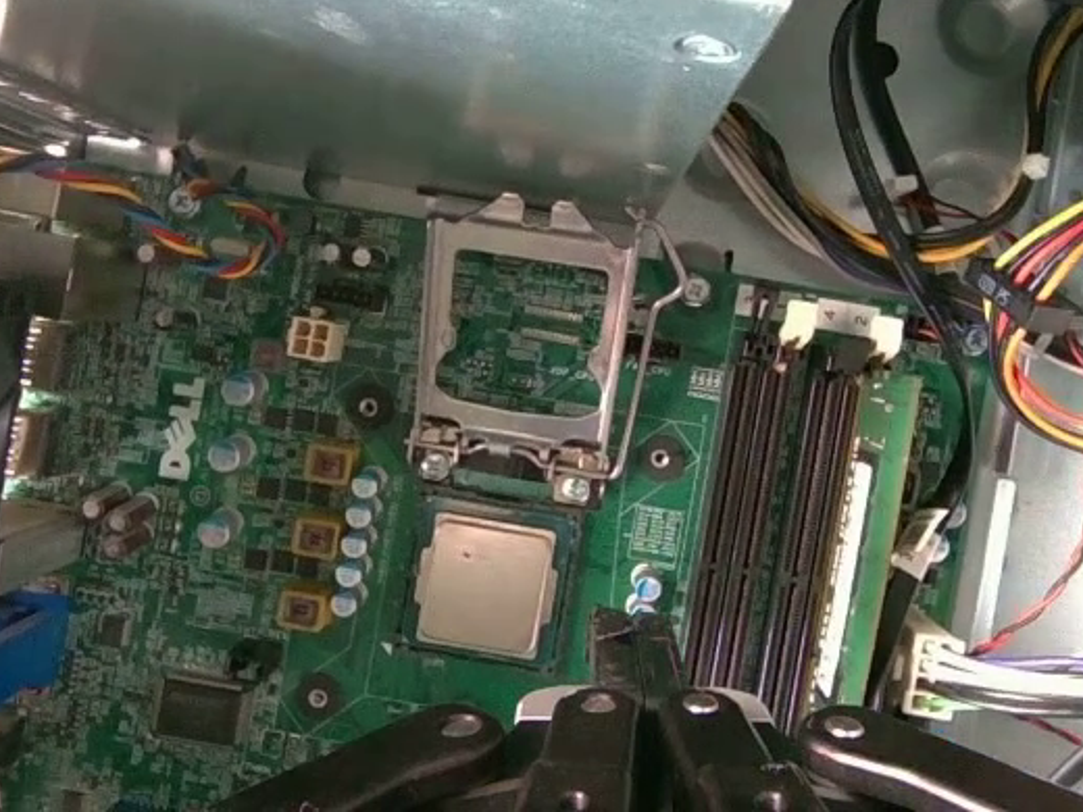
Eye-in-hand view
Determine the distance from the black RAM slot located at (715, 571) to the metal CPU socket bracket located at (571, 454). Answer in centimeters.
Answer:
About 4.6cm
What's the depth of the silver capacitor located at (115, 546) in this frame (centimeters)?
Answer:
About 19.8cm
